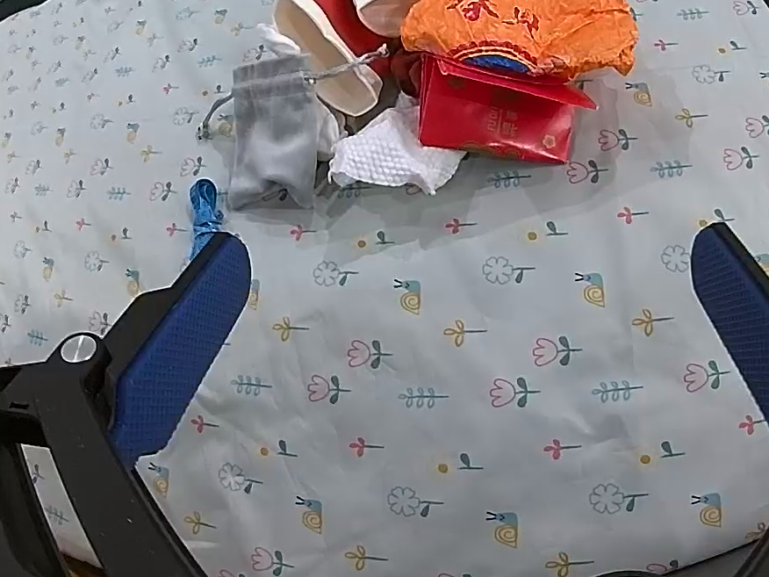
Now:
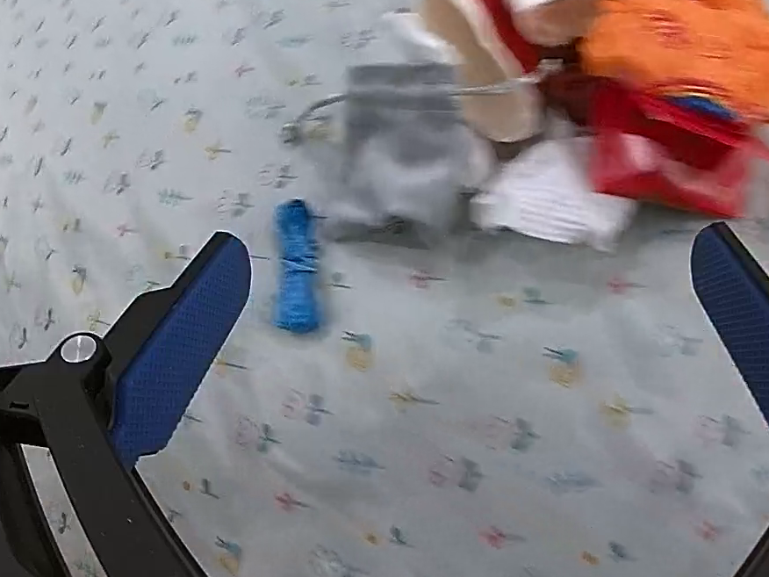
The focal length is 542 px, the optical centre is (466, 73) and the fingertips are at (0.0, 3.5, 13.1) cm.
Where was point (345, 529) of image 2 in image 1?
[244, 445]
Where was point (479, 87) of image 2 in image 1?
[324, 71]
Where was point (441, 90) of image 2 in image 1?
[296, 77]
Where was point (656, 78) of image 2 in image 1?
[454, 45]
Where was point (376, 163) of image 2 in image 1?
[256, 142]
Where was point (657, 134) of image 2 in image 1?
[472, 95]
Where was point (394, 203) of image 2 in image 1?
[268, 170]
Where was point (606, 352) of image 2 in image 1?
[445, 282]
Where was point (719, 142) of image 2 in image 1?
[531, 95]
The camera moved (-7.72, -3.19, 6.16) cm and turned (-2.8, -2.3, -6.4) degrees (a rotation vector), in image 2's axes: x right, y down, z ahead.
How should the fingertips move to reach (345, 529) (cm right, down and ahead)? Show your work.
Match in image 1: (244, 445)
Lens distortion: too large to triangulate
Estimated depth ≈ 17.7 cm
Right of the camera ≈ -5.5 cm
Down from the camera ≈ 20.8 cm
From the fingertips = (right, down, depth) − fingertips = (-5.5, 20.8, 17.7) − (0.0, 3.5, 13.1) = (-5.5, 17.3, 4.6) cm
Would closing now pinch that exact spot? no
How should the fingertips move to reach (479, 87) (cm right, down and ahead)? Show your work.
Match in image 1: (324, 71)
Lens distortion: small
Corrected for the turn = (324, 71) rotated by (2.8, 2.3, 6.4) degrees = (349, 30)
Parallax in x = 349 − 479 = -130 px
Pixels from centre = 349 − 466 = -117 px
Depth = (focal length × move right − pixels from centre × move ahead) ÷ parallax = (542 × (-7.72) − (-117) × 6.16) ÷ (-130) = (-4184.24 − (-720.72)) ÷ (-130) = -3463.52 ÷ (-130) = 26.6 cm
Right of the camera = (x − centre x) × depth ÷ focal length = (479 − 466) × 26.6 ÷ 542 = 0.6 cm
Down from the camera = (y − centre y) × depth ÷ focal length = (87 − 73) × 26.6 ÷ 542 = 0.7 cm
From the fingertips = (right, down, depth) − fingertips = (0.6, 0.7, 26.6) − (0.0, 3.5, 13.1) = (0.6, -2.8, 13.5) cm
Would closing now pinch that exact spot? no
